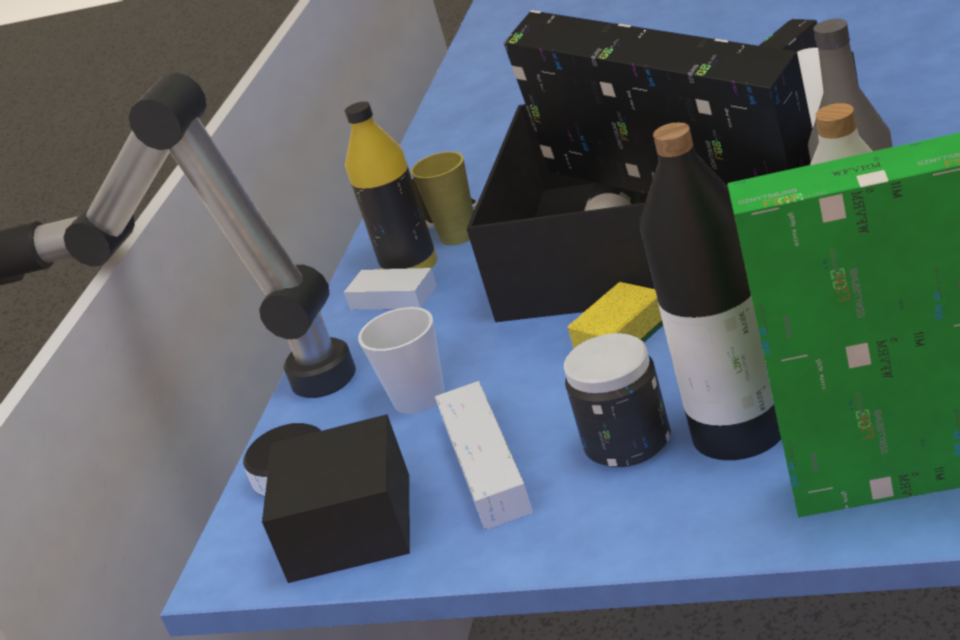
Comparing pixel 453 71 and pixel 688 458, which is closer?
pixel 688 458

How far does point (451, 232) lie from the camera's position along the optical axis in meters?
1.930

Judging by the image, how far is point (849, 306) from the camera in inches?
48.94

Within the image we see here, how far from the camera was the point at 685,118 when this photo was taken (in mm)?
1635

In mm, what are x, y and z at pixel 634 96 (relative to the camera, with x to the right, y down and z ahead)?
(160, -231, 1655)

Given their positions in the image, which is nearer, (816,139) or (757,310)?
(757,310)

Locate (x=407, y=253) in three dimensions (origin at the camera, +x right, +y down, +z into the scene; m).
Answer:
(-0.085, -0.078, 1.881)

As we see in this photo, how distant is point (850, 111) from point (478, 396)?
0.490 meters

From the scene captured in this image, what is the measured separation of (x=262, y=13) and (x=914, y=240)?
5103 millimetres

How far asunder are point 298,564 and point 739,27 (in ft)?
3.844

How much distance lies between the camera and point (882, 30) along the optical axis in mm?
2140

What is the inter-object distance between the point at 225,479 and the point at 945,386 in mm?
995

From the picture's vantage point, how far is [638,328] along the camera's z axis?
1.633 metres

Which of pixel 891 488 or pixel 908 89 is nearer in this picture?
pixel 891 488

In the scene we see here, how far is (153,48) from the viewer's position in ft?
19.850

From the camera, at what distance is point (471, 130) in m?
2.221

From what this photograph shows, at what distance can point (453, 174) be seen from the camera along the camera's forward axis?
1.889m
